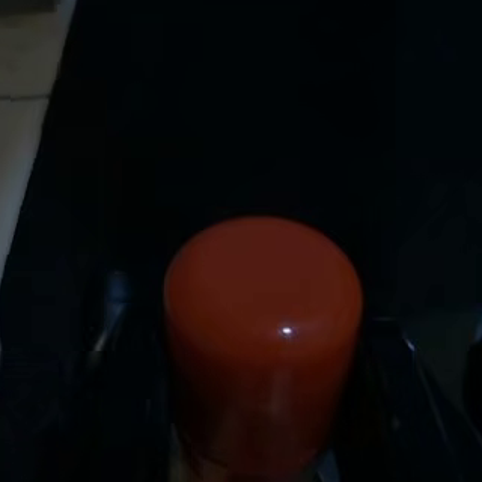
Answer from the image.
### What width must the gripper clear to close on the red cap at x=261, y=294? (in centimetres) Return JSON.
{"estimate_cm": 2.2}

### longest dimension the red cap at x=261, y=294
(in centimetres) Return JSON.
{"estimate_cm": 3.5}

